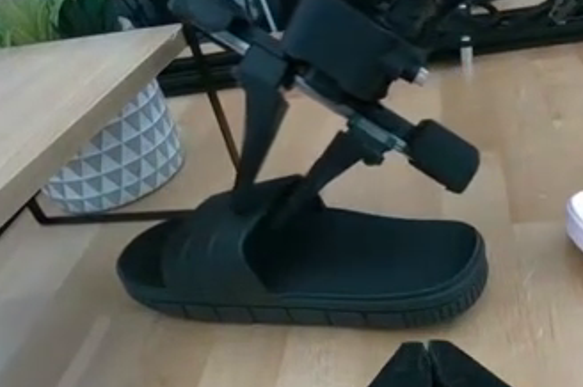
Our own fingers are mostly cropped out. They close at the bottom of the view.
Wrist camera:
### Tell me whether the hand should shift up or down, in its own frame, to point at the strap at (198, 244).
You'd move down.

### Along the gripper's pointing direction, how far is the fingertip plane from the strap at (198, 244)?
Around 22.6 cm to go.

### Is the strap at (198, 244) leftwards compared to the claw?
yes

